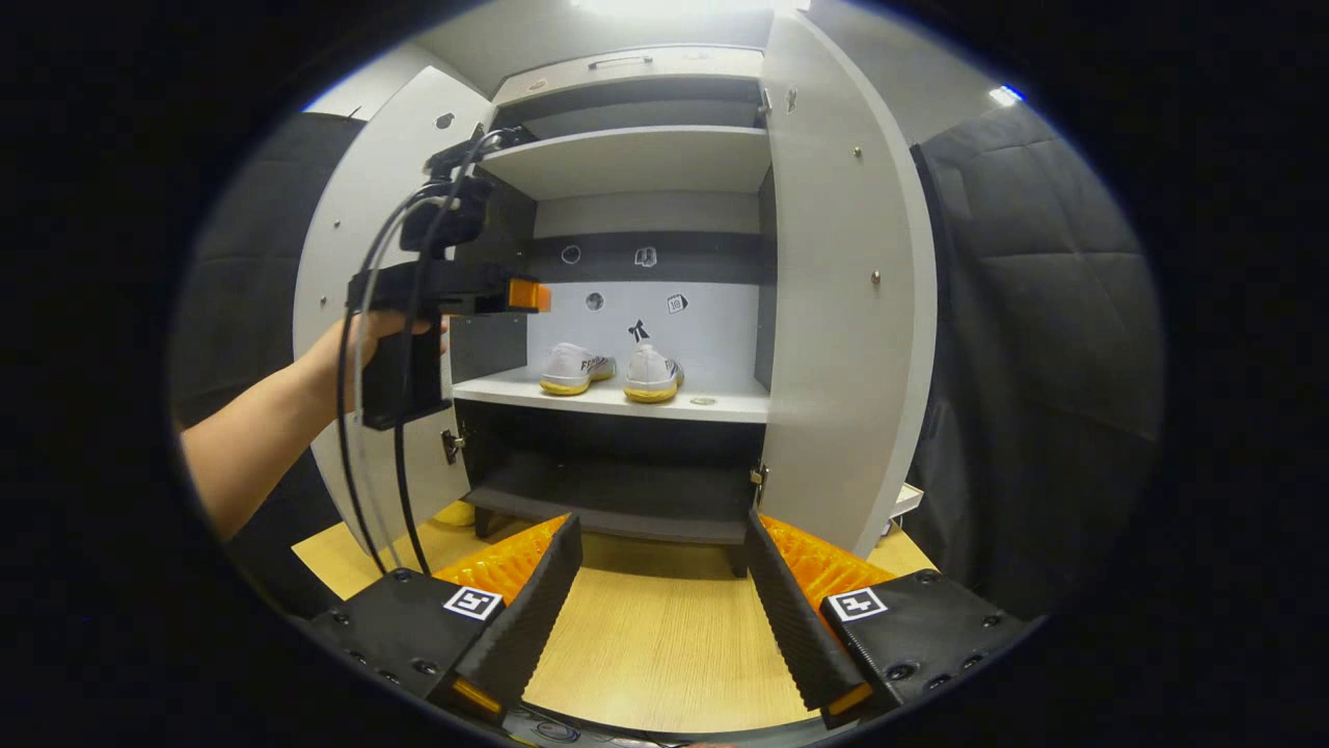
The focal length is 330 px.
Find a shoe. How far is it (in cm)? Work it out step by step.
Pixel: (652, 372)
Endpoints: (629, 366), (677, 390)
Size in pixels = sqrt((677 - 629)^2 + (390 - 366)^2) = 54 px
True size ≈ 6.9 cm
Depth = focal length * true size / size in pixels = 330 * 6.9 / 54 = 42.2 cm
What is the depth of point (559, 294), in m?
0.651
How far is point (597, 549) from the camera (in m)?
0.477
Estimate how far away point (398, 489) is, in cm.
31.6
